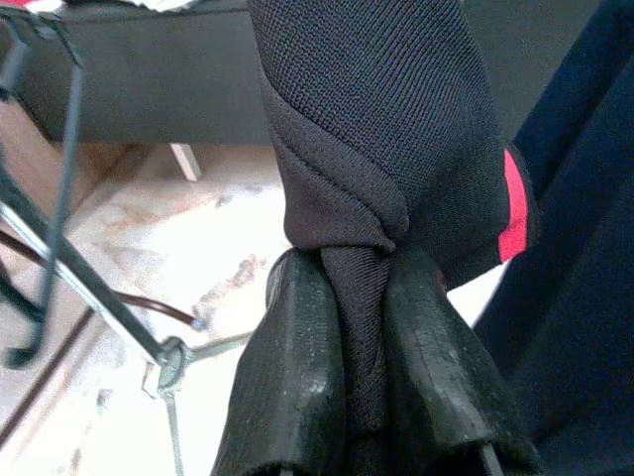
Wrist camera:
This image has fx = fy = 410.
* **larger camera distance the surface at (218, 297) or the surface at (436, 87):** The surface at (218, 297).
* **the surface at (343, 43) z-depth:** 74 millimetres.
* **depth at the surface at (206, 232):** 1104 millimetres.
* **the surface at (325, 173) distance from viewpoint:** 75 millimetres.
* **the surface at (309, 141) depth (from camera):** 76 millimetres.
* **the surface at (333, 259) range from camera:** 74 millimetres.
